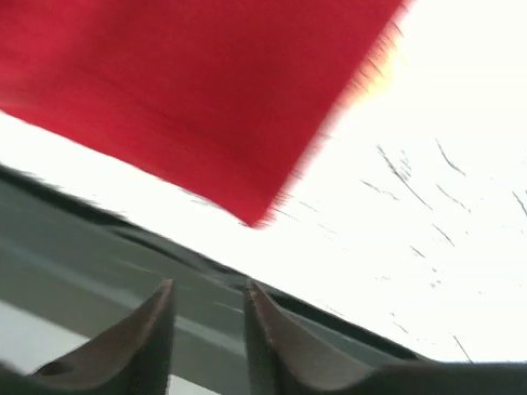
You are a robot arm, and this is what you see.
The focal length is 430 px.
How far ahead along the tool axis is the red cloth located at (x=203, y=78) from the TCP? 5.3 cm
